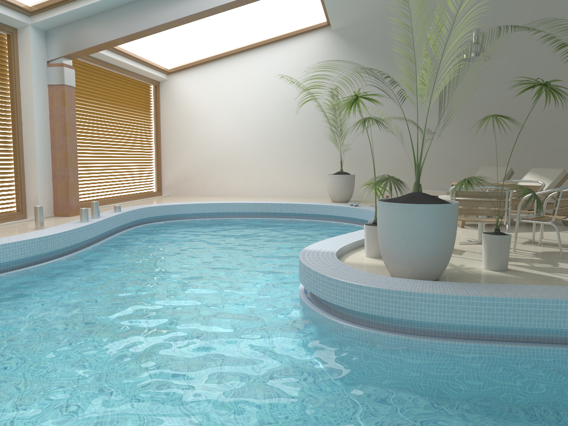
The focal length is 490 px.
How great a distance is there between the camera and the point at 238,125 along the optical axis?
41.7 feet

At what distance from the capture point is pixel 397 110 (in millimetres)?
12009

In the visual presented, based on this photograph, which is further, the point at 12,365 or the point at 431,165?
the point at 431,165

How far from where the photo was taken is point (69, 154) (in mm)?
8273

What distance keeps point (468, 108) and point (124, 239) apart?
8531 mm

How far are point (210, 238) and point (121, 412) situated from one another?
5398 millimetres

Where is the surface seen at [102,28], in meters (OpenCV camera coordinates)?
(-2.91, -2.96, 7.87)

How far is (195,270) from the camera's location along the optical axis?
18.1ft

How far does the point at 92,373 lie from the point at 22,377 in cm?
38

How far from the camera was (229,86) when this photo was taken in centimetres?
1266

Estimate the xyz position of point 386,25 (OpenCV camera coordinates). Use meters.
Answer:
(2.48, -4.51, 11.85)

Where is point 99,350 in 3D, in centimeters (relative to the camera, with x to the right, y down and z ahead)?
(-120, 89, 319)

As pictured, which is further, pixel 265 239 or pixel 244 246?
pixel 265 239

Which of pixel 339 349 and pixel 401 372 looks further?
pixel 339 349

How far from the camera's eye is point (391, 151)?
1214cm

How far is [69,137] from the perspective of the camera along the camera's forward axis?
8.24 m

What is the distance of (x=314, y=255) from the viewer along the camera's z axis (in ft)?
15.3

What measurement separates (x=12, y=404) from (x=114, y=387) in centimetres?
49

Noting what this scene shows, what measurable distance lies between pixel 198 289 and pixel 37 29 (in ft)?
18.8

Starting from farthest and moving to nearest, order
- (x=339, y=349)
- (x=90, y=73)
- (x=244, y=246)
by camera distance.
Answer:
(x=90, y=73) > (x=244, y=246) > (x=339, y=349)

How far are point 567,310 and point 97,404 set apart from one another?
2.92m

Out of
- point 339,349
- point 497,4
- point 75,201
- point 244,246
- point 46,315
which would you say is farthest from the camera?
point 497,4

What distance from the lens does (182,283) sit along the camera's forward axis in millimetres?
4921
